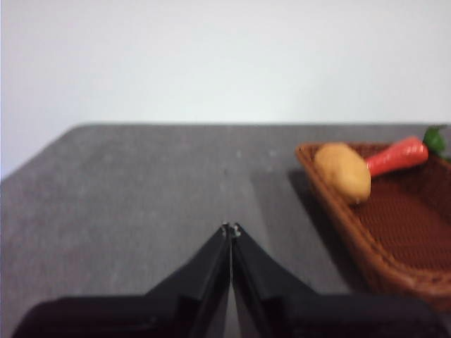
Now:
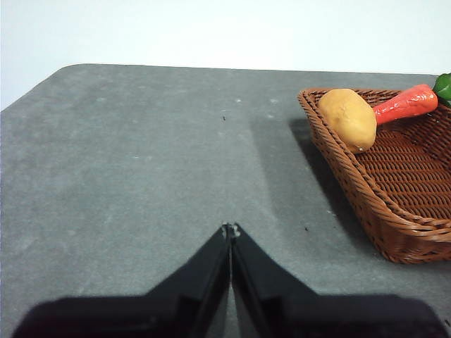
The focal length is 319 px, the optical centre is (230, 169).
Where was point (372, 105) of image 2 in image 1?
[366, 158]
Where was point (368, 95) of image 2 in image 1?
[362, 149]
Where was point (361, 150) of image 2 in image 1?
[357, 202]
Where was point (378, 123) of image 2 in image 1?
[372, 176]
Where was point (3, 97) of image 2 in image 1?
[14, 156]
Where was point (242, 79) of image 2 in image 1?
[242, 134]
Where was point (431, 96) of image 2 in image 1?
[421, 148]
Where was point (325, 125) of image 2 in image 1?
[321, 178]
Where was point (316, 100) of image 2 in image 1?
[311, 154]
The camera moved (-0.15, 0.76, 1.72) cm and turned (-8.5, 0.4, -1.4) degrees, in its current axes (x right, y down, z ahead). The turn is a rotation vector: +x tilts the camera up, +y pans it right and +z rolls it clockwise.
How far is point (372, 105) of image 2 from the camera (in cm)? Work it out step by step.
In image 1: (366, 158)
Lens distortion: small
Without the rotation = (366, 158) rotated by (8.5, -0.4, 1.4) degrees = (366, 114)
Shift in y = 114 - 105 = 9 px, too small to triangulate
Estimated depth ≈ 44.3 cm
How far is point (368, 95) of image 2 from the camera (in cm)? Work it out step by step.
In image 1: (362, 149)
Lens distortion: small
Without the rotation = (362, 149) rotated by (8.5, -0.4, 1.4) degrees = (363, 104)
Shift in y = 104 - 95 = 9 px, too small to triangulate
Estimated depth ≈ 44.9 cm
